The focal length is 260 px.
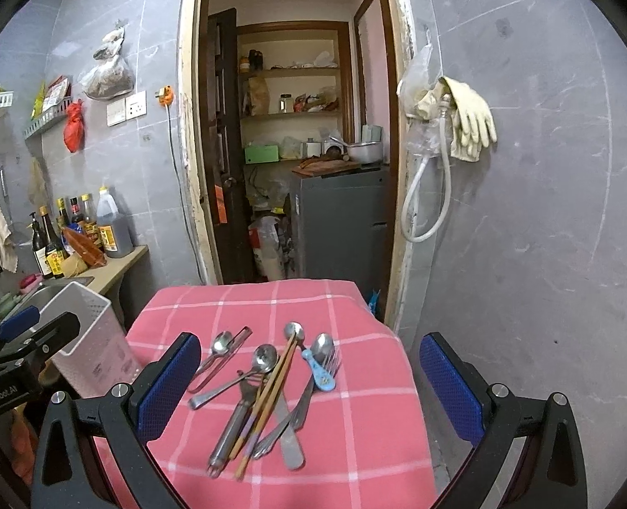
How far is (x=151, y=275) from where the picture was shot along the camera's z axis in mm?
848

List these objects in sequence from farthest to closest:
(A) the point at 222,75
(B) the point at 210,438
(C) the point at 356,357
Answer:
(A) the point at 222,75
(C) the point at 356,357
(B) the point at 210,438

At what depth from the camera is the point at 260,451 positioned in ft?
0.708

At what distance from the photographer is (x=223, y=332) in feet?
1.292

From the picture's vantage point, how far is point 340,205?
3.923 feet

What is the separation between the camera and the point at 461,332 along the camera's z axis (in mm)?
717

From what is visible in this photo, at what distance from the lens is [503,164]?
47.9cm

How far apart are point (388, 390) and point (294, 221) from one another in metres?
1.278

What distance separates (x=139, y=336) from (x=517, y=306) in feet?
2.729

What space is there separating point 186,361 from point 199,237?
823mm

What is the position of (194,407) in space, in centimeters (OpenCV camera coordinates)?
(-15.9, 20.5, 27.5)

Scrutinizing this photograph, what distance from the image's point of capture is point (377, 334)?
0.384 metres

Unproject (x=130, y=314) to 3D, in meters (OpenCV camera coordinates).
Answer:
(-0.812, 0.262, 0.911)

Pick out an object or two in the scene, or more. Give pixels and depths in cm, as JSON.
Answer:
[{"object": "knife", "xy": [288, 435], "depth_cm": 23.6}, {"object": "single spoon", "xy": [222, 343], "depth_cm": 37.8}, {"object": "chopsticks", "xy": [265, 405], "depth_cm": 28.0}]

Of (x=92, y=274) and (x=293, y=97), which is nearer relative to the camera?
(x=92, y=274)

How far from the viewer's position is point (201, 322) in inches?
16.79

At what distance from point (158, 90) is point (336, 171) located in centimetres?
84.0

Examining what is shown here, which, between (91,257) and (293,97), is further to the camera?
(293,97)
